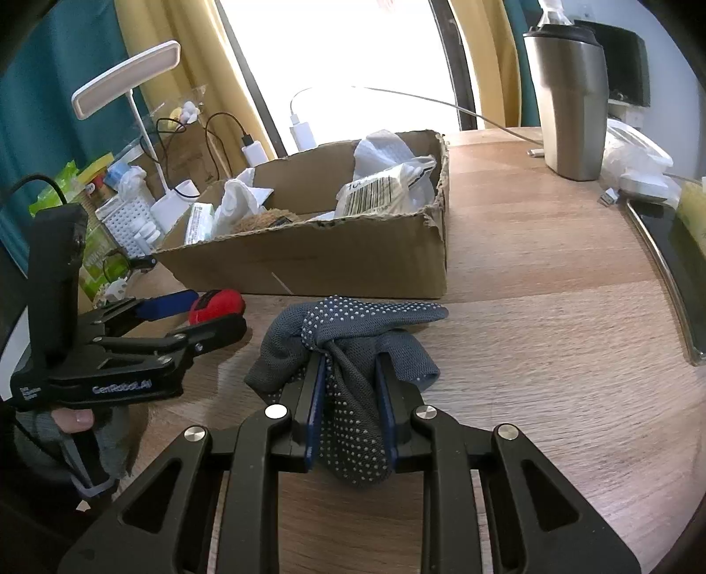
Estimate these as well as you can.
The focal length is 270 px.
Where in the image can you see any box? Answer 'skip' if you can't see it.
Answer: [353, 259]
